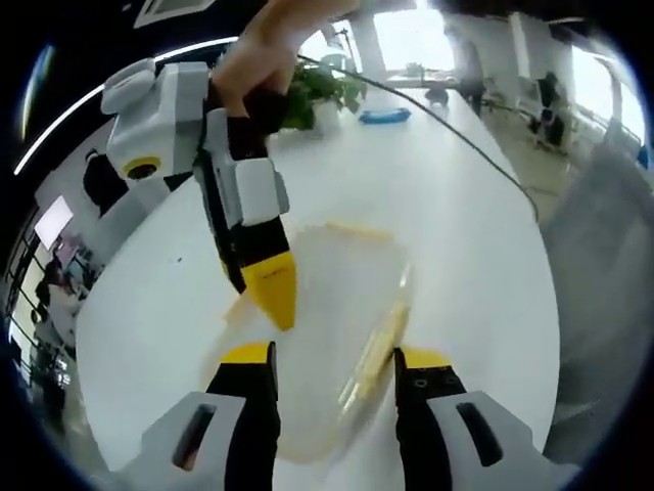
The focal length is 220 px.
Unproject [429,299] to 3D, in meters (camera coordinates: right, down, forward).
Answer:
(0.093, 0.050, 0.192)

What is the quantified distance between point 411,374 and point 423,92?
5.251ft

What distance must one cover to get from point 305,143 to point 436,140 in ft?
1.302

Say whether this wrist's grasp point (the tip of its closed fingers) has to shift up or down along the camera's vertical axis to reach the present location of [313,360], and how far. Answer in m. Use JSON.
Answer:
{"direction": "down", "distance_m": 0.052}

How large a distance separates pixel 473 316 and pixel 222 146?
0.756 ft

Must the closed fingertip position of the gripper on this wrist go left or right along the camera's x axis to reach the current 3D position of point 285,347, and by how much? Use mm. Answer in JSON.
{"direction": "left", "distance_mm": 44}

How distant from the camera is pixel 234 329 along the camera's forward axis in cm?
21.9

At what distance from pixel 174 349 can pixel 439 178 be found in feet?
1.602

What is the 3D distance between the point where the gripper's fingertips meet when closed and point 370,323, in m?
0.079

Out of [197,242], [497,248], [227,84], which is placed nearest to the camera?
[227,84]

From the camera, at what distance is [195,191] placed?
2.076ft

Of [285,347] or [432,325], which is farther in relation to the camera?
[285,347]

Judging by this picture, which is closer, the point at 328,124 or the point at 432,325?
the point at 432,325

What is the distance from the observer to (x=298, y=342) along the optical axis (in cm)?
19.5

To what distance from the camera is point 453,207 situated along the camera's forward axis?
0.888 ft

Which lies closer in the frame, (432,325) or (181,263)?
(432,325)

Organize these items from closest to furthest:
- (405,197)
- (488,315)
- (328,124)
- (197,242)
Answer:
(488,315) < (405,197) < (197,242) < (328,124)

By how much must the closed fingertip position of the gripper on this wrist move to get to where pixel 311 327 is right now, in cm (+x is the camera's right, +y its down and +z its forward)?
(-1.9, 2.8, 7.9)

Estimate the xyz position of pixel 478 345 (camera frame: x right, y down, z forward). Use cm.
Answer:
(12.7, 8.5, 14.4)

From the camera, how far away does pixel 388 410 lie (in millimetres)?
131

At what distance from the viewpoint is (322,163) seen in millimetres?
476

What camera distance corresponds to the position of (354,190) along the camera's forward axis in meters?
0.357

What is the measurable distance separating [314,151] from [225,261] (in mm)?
483

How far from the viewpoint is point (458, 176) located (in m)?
0.321

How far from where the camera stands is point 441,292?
19.3cm

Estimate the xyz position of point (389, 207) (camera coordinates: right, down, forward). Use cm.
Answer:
(8.2, -5.9, 30.3)

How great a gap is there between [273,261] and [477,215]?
0.273m
